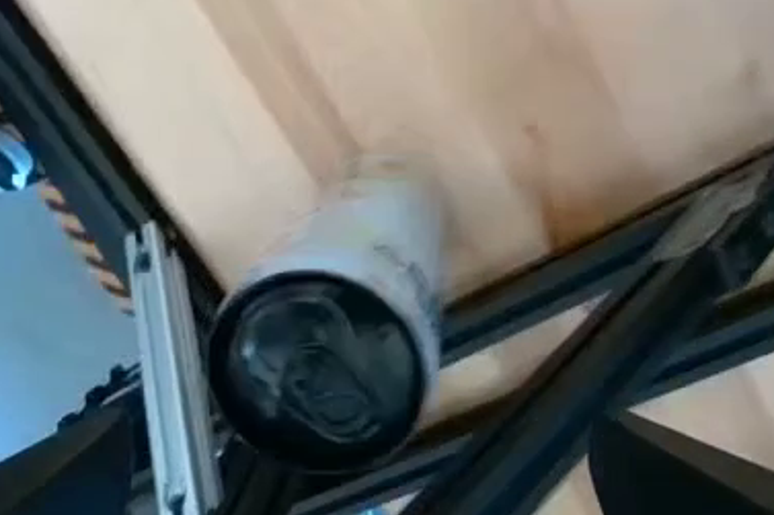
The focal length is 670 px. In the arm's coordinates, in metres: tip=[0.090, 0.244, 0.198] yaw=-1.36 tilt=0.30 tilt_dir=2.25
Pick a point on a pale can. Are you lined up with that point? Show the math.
Pale can: pixel (325, 351)
Going straight down, the gripper lands at: (411, 302)
Offset right in the picture ≈ -0.018 m
Offset up in the picture ≈ -0.013 m
Picture right, in the arm's axes = (cos(yaw), sin(yaw)) = (cos(-1.36), sin(-1.36)) = (0.209, -0.978)
Picture up, in the arm's axes = (-sin(yaw), cos(yaw)) = (0.978, 0.209)
Move = offset right · picture right + offset up · picture up = -0.018 · (0.209, -0.978) + (-0.013) · (0.978, 0.209) = (-0.016, 0.015) m
Goal = tip + move = (0.090, 0.244) + (-0.016, 0.015) = (0.074, 0.259) m
Distance to move = √((-0.016)² + 0.015²) = 0.022 m
Lined up (within 0.02 m)? 0.022 ≥ 0.02, so no
